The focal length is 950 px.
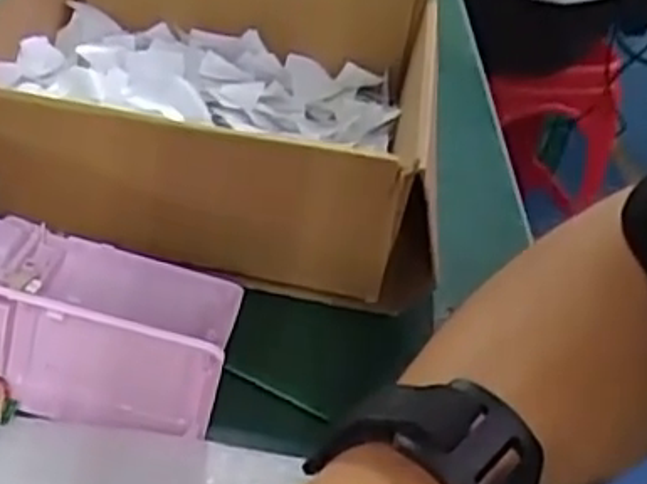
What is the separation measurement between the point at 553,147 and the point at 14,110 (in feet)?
4.801

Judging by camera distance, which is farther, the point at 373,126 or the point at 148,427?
the point at 373,126

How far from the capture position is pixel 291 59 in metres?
0.537

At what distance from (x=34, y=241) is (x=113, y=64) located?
159mm

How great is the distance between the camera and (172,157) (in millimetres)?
371

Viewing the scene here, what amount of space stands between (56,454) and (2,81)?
0.716 ft

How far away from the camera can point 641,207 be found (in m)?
0.354

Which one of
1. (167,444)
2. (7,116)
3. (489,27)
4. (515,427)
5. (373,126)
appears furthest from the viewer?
(489,27)

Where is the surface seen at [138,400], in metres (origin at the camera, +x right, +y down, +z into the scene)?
(-0.065, 0.056, 0.329)

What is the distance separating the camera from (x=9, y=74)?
45.0 cm

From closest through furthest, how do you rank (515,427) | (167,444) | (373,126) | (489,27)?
(515,427), (167,444), (373,126), (489,27)

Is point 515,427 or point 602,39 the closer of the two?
point 515,427

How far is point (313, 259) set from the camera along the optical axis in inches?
15.76

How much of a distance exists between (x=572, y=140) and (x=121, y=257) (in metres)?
1.459

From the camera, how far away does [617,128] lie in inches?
59.73

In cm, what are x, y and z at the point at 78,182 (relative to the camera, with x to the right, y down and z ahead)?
(-10.1, -2.5, 38.2)

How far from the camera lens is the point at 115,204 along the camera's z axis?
15.32 inches

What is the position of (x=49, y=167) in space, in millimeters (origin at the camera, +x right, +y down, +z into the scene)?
(-112, -31, 378)

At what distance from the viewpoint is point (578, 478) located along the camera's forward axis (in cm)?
30.8

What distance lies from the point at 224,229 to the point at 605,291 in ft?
0.495

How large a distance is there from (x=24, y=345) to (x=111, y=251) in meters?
0.061

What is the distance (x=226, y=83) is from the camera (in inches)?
19.98

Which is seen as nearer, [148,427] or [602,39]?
[148,427]
